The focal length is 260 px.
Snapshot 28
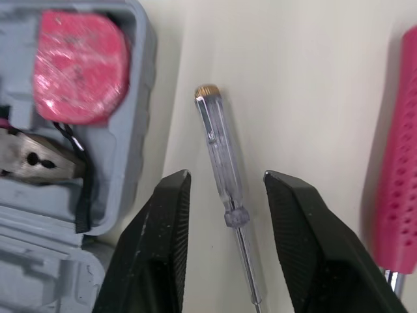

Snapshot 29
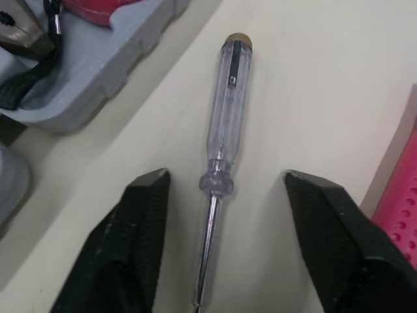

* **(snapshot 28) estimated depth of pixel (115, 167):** 12 centimetres
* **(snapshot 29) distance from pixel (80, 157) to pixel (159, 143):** 3 centimetres
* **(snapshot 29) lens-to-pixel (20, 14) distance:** 10 centimetres
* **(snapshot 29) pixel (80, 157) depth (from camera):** 10 centimetres
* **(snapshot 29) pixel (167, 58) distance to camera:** 11 centimetres
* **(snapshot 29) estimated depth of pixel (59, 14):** 11 centimetres
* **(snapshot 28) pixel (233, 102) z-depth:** 13 centimetres
